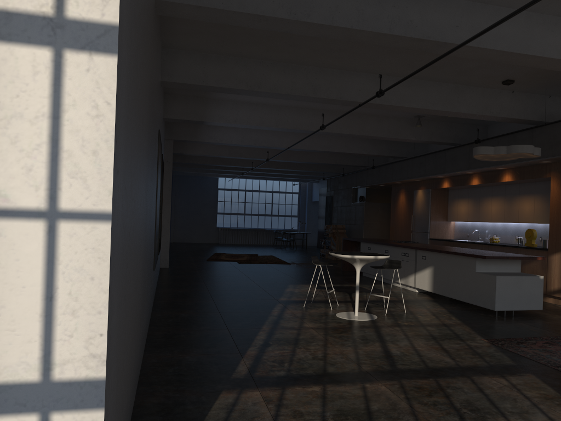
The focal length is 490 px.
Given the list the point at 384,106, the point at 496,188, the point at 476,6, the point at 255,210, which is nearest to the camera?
the point at 476,6

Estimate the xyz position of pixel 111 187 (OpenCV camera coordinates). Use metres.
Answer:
(-0.71, -0.13, 1.82)

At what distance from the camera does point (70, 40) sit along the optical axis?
5.83ft

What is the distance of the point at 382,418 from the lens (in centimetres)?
353

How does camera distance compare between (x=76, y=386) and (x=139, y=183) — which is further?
(x=139, y=183)

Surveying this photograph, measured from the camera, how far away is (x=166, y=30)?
6.69 meters

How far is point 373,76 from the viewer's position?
27.2ft

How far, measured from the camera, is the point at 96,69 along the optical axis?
1.80 metres

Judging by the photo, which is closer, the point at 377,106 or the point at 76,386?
the point at 76,386

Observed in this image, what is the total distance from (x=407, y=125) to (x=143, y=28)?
367 inches

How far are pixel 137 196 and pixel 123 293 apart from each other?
3.00 ft

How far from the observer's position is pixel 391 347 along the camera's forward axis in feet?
18.3

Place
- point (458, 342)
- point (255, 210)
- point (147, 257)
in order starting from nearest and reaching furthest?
1. point (147, 257)
2. point (458, 342)
3. point (255, 210)

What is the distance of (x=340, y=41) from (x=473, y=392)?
4.92 meters

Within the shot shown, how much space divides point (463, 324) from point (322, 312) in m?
2.10

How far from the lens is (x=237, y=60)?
25.3ft

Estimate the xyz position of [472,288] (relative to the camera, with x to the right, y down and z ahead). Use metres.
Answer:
(2.91, 1.14, 8.23)

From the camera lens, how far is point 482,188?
487 inches

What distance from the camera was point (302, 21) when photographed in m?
5.00

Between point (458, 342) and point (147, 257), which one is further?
point (458, 342)

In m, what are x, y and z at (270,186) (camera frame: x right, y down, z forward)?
(-1.73, -1.96, 27.22)

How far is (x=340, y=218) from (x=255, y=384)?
15.5 m

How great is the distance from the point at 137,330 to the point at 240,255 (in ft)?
47.4
